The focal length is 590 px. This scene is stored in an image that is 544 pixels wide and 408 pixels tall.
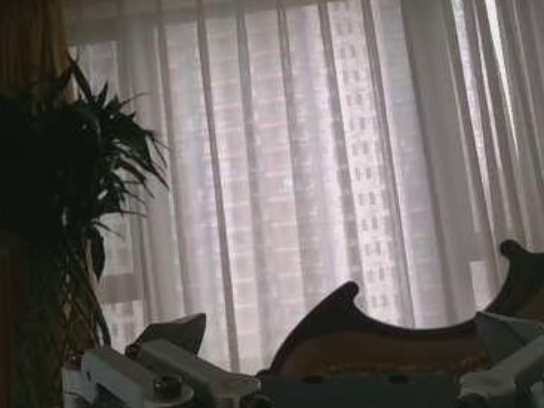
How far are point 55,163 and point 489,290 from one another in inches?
70.48

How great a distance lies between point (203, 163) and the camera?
2658 millimetres

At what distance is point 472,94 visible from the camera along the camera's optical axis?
2.55m

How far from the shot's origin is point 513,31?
100.84 inches

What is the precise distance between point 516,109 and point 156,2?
1727 millimetres

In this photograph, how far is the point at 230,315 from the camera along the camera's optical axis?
2.58 meters

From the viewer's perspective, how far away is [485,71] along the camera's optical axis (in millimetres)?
2552

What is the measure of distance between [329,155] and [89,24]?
129.4cm

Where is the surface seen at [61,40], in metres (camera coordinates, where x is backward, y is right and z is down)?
(-2.676, -0.948, -0.738)

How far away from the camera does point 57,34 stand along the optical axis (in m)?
2.66

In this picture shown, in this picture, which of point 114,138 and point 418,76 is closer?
point 114,138

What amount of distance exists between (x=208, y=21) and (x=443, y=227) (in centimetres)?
142.5

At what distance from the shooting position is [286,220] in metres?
2.59

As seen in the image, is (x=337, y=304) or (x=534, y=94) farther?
(x=534, y=94)

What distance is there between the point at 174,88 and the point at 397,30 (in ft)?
3.47

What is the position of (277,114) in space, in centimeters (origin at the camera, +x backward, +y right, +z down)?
(-263.4, 2.8, -40.3)

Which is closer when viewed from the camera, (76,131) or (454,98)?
(76,131)

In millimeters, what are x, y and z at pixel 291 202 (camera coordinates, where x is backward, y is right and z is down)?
(-2596, 87, -8)

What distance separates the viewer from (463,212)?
98.91 inches

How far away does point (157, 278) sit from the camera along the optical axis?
8.695 ft

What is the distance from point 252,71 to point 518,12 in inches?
48.93
